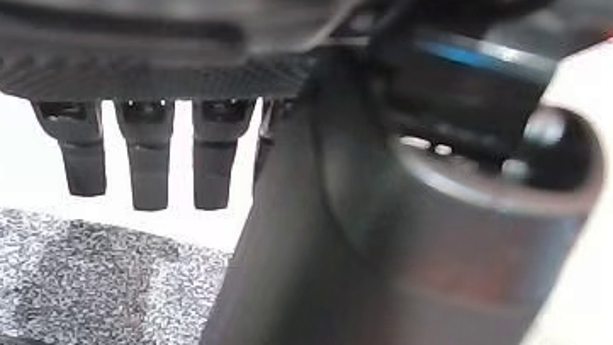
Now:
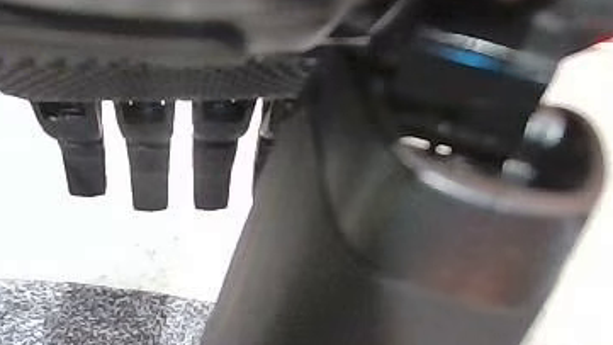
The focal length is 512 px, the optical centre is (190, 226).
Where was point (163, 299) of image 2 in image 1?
[139, 236]
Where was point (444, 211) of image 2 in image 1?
on the gripper
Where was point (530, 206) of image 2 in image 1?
on the gripper
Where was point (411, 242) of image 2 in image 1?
on the gripper
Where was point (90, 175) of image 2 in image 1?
on the gripper
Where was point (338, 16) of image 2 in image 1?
on the gripper
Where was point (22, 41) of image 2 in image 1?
on the gripper
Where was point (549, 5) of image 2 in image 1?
on the gripper
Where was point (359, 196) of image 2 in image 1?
on the gripper
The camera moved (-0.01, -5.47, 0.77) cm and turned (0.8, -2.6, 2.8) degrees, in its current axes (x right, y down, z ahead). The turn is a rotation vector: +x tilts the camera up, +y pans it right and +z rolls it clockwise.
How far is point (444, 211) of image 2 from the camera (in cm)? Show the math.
Match in image 1: it moves with the camera, so can't triangulate
Depth ≈ 4.7 cm
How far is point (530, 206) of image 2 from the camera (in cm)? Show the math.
Match in image 1: it moves with the camera, so can't triangulate
Depth ≈ 4.7 cm
